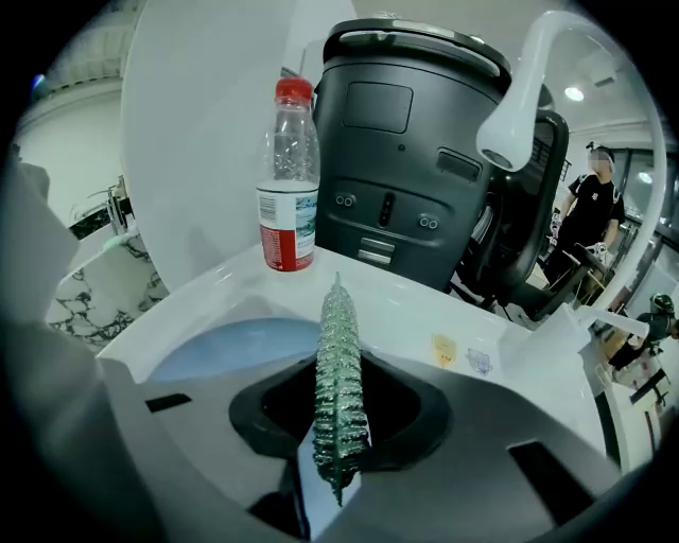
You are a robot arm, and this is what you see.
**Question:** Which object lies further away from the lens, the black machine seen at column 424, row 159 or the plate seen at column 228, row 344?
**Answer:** black machine

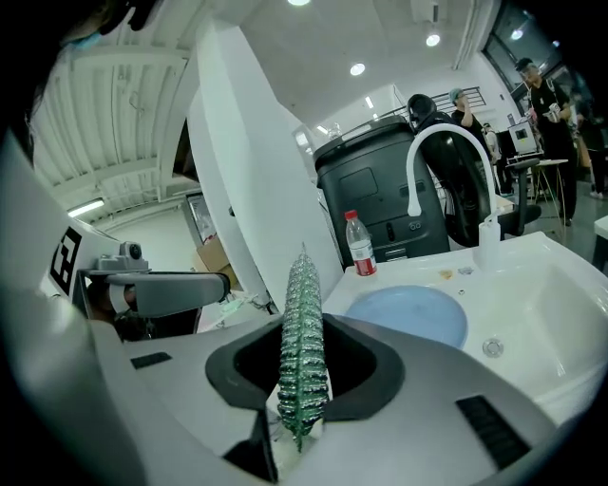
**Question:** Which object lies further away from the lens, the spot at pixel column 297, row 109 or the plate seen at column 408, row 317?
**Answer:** spot at pixel column 297, row 109

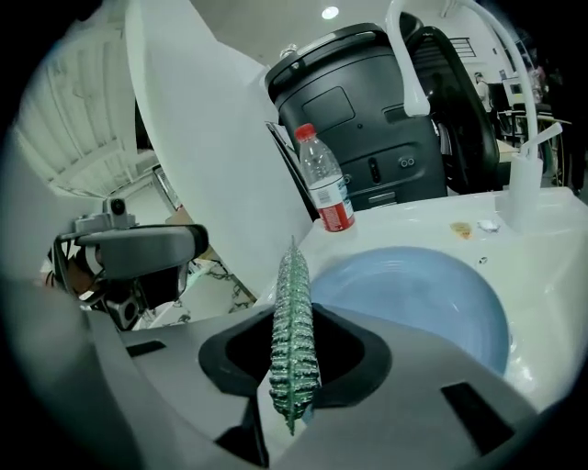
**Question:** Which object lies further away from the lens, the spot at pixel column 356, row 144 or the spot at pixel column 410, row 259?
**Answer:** spot at pixel column 356, row 144

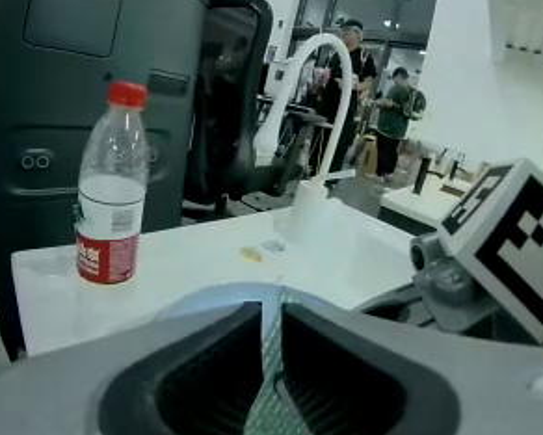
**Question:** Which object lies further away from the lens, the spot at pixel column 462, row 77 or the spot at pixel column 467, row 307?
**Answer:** spot at pixel column 462, row 77

